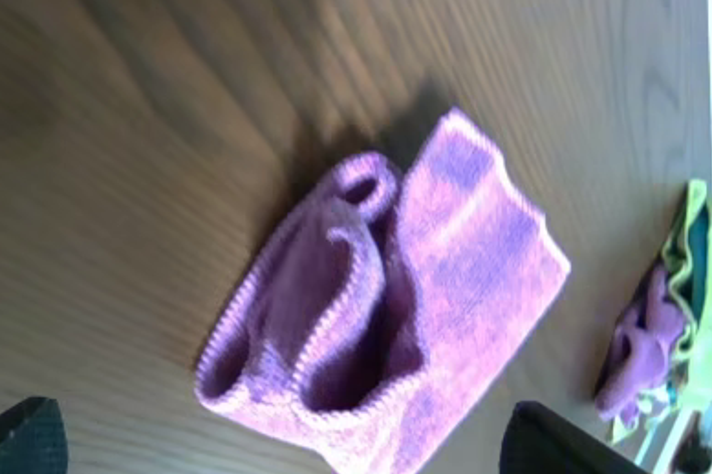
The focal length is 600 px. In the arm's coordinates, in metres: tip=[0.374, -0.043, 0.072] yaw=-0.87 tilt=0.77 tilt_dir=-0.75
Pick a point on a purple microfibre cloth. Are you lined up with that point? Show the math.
Purple microfibre cloth: at (405, 280)
Going straight down, the gripper lands at: (46, 264)
Offset right in the image ≈ 0.092 m
Offset up in the image ≈ -0.019 m
Image right, in the arm's axes = (cos(yaw), sin(yaw)) = (cos(-0.87), sin(-0.87)) = (0.645, -0.764)
Image up, in the arm's axes = (-sin(yaw), cos(yaw)) = (0.764, 0.645)
Move = offset right × image right + offset up × image up = 0.092 × (0.645, -0.764) + (-0.019) × (0.764, 0.645) = (0.045, -0.083) m
Target = tip + move = (0.374, -0.043) + (0.045, -0.083) = (0.419, -0.126) m
Distance to move = √(0.045² + (-0.083)²) = 0.094 m
Lined up (within 0.02 m)? 0.094 ≥ 0.02, so no
